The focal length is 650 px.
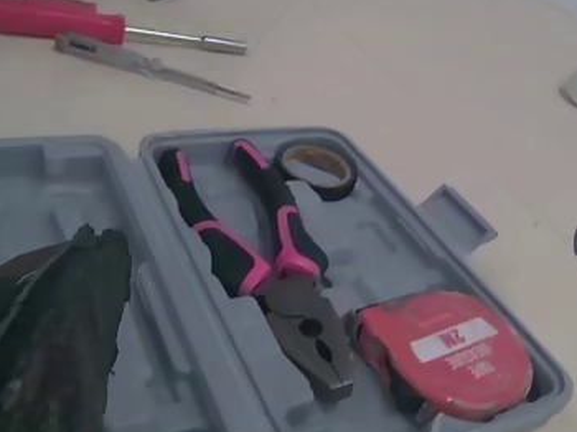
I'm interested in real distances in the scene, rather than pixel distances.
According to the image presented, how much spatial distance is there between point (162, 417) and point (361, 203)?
161 mm

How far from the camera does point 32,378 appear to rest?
66mm

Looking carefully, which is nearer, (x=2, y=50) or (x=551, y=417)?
(x=551, y=417)

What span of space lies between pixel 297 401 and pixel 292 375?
1.1cm

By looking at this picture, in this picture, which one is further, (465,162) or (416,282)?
(465,162)

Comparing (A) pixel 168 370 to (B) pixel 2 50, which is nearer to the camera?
(A) pixel 168 370

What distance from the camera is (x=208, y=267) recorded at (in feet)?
0.852

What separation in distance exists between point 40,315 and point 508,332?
0.219 metres

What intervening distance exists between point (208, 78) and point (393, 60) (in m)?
0.179

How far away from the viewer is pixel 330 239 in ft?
0.978

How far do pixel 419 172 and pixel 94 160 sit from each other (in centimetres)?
19.0

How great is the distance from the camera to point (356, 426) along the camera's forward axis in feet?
0.736

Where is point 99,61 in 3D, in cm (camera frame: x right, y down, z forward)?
(-12.1, -9.9, 41.4)

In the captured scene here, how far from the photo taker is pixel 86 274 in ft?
0.270

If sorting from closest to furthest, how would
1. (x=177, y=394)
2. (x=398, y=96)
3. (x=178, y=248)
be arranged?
(x=177, y=394)
(x=178, y=248)
(x=398, y=96)

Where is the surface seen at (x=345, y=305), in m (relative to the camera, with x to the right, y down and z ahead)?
(0.023, 0.036, 0.266)

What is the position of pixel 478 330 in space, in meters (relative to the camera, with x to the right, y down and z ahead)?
(0.074, 0.044, 0.252)

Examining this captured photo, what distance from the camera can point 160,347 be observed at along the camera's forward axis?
0.744 feet

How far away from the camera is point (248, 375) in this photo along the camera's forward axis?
222 millimetres

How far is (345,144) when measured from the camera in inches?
14.04

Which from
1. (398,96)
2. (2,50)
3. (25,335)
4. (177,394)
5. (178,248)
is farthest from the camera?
(398,96)

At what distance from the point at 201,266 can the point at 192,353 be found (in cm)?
4.4

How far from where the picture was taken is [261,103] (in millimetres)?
418
